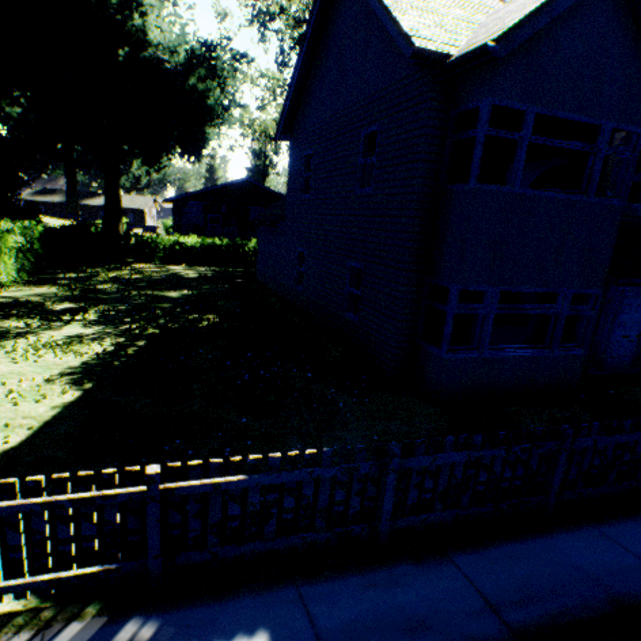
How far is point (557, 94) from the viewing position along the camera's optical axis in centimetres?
891

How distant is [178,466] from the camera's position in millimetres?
3974

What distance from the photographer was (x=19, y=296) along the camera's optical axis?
1603 centimetres

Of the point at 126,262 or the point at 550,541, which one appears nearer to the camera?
the point at 550,541

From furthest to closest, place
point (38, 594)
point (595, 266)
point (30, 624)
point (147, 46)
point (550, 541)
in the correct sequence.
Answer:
1. point (147, 46)
2. point (595, 266)
3. point (550, 541)
4. point (38, 594)
5. point (30, 624)

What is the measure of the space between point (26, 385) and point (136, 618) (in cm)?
652

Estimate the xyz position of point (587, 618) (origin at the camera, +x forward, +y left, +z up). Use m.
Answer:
(4.23, -2.57, -2.89)

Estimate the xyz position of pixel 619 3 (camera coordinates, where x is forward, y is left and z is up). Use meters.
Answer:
(8.92, -5.74, 6.09)

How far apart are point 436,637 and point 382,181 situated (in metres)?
9.56

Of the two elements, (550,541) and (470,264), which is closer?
(550,541)

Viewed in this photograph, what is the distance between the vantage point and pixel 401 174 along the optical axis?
402 inches

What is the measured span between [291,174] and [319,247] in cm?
485

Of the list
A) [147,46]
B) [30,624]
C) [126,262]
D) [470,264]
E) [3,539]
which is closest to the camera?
[30,624]

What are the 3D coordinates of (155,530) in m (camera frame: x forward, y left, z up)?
(3.94, 1.56, -1.98)

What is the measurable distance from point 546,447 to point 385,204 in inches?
277

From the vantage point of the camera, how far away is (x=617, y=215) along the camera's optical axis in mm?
10222

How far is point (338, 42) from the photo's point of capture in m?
13.6

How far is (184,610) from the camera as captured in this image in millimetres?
3792

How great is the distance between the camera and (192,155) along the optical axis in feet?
135

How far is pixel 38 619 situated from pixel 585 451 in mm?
6523

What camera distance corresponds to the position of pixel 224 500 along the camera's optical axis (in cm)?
553

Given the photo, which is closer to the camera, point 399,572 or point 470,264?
point 399,572

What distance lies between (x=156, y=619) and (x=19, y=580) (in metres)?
1.29
